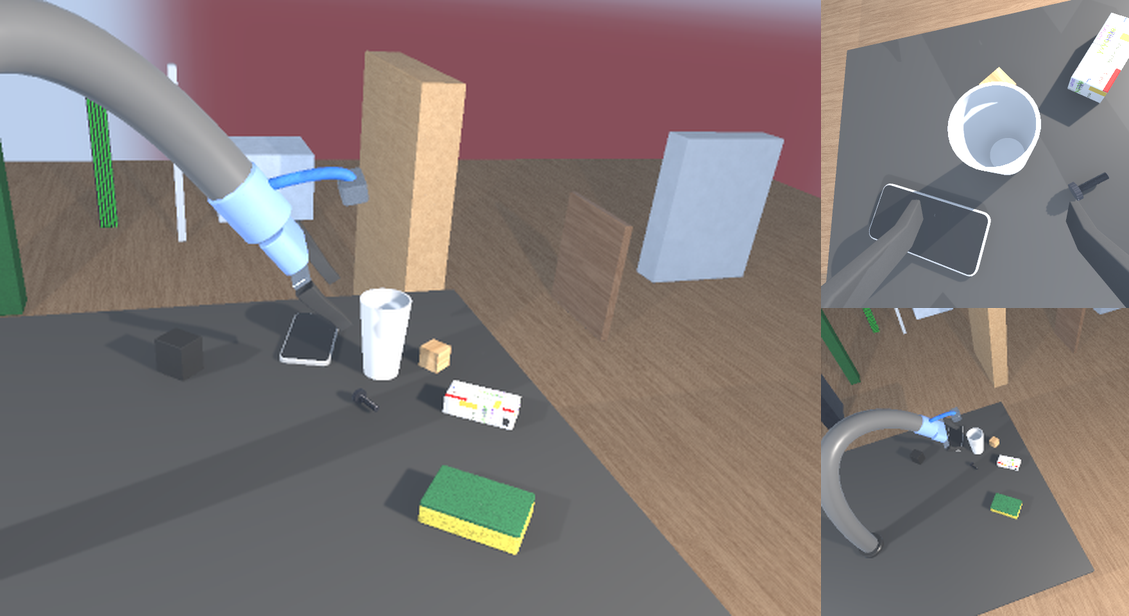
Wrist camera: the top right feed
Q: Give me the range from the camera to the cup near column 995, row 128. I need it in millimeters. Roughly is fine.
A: Somewhere near 229 millimetres.
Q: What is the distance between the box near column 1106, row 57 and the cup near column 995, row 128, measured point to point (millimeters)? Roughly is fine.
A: I get 142 millimetres.
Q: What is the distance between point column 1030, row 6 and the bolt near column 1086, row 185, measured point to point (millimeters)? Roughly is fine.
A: It comes to 1493 millimetres.
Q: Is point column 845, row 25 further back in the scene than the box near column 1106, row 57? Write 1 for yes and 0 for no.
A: 1
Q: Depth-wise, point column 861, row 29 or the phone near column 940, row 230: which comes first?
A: The nearer one is the phone near column 940, row 230.
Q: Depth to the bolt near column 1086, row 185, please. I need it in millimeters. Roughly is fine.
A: 219 millimetres.
